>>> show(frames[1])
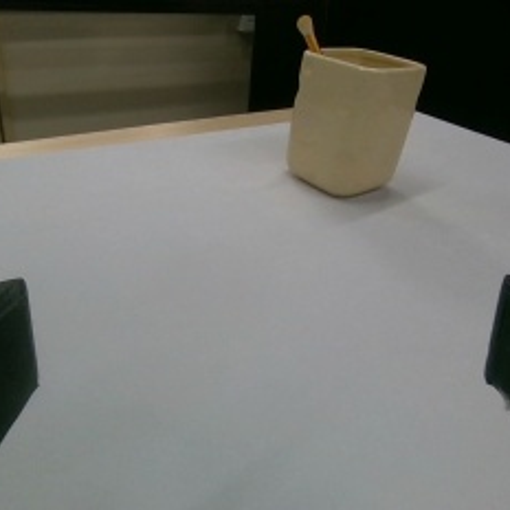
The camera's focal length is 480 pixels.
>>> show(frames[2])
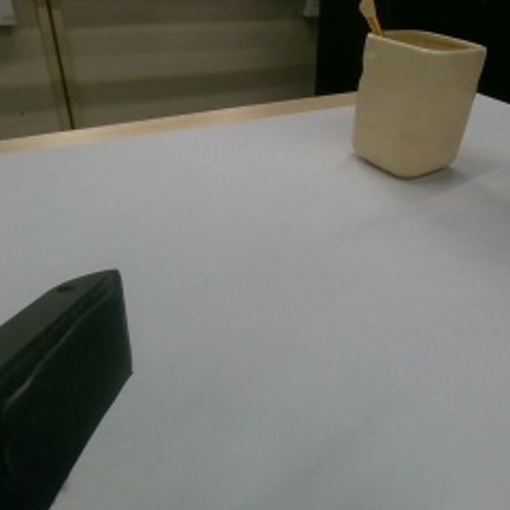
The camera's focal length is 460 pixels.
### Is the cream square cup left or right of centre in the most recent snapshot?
Right

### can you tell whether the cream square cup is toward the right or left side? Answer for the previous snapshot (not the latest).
Right

